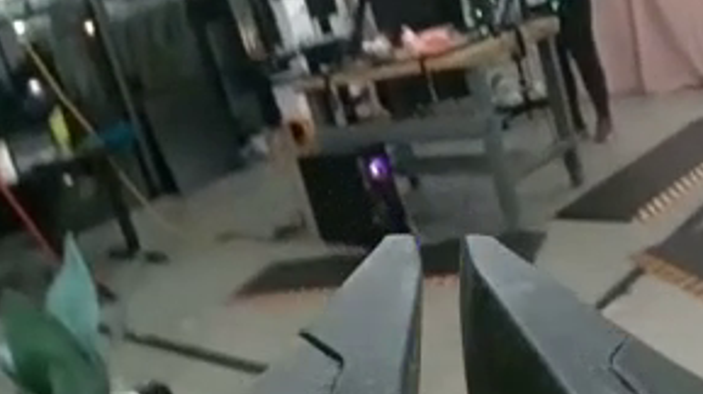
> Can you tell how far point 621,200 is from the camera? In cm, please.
Its depth is about 362.2 cm.
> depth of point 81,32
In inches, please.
It's 195.1 in away.
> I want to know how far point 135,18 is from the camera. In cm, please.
The depth is 525.8 cm.
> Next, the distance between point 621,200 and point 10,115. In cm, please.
About 345.3 cm, straight-line.
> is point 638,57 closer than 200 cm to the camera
no
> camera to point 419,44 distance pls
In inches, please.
The depth is 146.5 in.
